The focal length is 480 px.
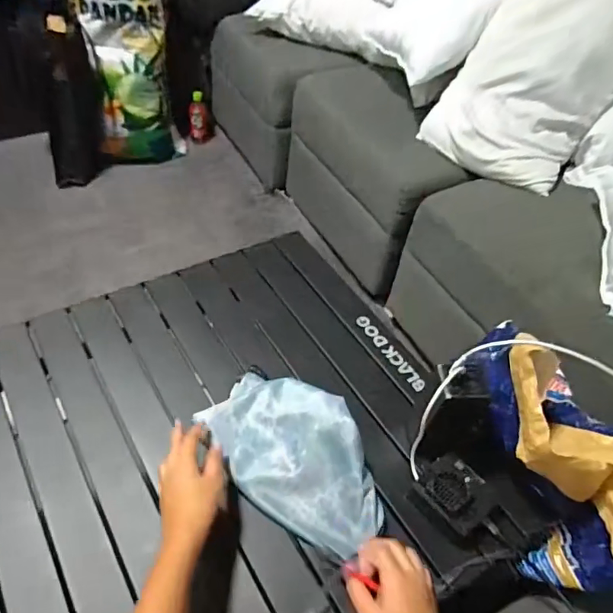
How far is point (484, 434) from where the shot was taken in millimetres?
636

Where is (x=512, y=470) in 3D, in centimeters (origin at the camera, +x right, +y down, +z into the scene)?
(26.3, 21.5, 61.2)

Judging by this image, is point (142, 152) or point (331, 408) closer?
point (331, 408)

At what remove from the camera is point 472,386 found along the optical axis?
1.676 feet

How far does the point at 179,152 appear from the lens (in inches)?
71.96

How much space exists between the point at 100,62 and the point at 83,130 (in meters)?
0.199

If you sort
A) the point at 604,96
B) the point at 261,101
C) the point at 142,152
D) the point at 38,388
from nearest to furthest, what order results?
the point at 38,388 < the point at 604,96 < the point at 261,101 < the point at 142,152

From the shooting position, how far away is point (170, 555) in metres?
0.388

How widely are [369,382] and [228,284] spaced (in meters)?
0.277

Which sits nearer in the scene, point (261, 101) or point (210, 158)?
point (261, 101)

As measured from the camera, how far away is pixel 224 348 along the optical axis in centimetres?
70.2

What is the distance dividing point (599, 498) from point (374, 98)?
3.678 feet

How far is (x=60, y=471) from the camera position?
53.4 cm

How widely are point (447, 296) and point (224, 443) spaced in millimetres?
711

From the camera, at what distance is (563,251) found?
3.268ft

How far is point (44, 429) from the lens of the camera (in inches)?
22.54

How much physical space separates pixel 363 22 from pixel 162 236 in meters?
0.861

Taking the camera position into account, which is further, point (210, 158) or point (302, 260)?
point (210, 158)

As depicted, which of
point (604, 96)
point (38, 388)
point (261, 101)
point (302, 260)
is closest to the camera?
point (38, 388)

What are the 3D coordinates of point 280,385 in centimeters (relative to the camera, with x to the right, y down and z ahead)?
(-3.4, 10.6, 61.0)

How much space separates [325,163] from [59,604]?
1.287m

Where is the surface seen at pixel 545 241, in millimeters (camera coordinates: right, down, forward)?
(472, -118, 1022)

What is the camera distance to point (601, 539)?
0.503 meters
